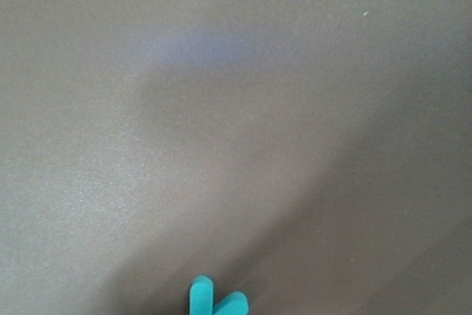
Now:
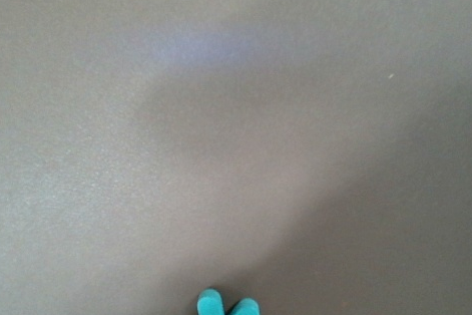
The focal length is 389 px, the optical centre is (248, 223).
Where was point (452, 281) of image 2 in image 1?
[463, 220]
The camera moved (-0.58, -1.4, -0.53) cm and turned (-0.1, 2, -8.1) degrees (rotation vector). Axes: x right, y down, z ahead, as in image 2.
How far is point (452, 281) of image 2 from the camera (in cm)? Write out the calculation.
In image 1: (463, 220)
Lens distortion: small
Corrected for the turn = (463, 220) rotated by (0.1, -2, 8.1) degrees = (444, 248)
Parallax in y = 248 − 281 = -33 px
Pixels from centre = 248 − 223 = 25 px
Depth = (focal length × move down − pixels from centre × move ahead) ÷ parallax = (389 × (-1.4) − 25 × (-0.53)) ÷ (-33) = (-544.6 − (-13.25)) ÷ (-33) = -531.35 ÷ (-33) = 16.1 cm
